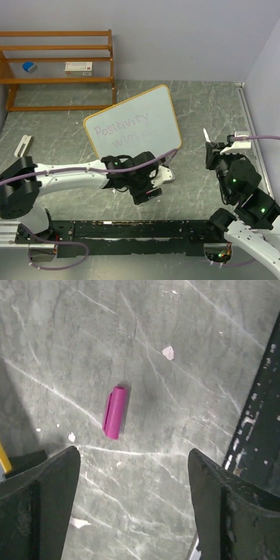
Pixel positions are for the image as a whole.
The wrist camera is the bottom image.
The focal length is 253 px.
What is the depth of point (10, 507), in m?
0.070
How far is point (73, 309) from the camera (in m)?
0.185
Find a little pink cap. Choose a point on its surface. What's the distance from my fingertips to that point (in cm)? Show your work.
Where the fingertips would meet: pixel (133, 451), depth: about 14.9 cm
Little pink cap: pixel (113, 412), depth: about 20.1 cm
Forward = object depth - fingertip depth = 20.1 - 14.9 = 5.2 cm
Right of the fingertips: about -1.8 cm
Down from the fingertips: about -2.5 cm
Distance = sqrt(forward^2 + right^2 + down^2) = sqrt(5.2^2 + (-1.8)^2 + (-2.5)^2) = 6.0 cm
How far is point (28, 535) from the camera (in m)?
0.082
